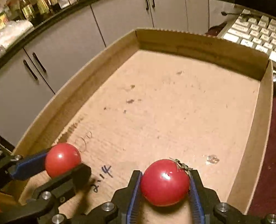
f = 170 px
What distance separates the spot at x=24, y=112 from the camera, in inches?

29.0

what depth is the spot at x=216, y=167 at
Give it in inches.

4.9

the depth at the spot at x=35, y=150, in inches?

6.7

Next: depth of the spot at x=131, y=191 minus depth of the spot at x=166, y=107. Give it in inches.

-3.3

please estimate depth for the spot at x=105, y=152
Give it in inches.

6.2

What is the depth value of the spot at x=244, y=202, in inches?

3.0

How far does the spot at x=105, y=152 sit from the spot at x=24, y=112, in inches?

31.8

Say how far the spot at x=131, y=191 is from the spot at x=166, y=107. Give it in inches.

4.1

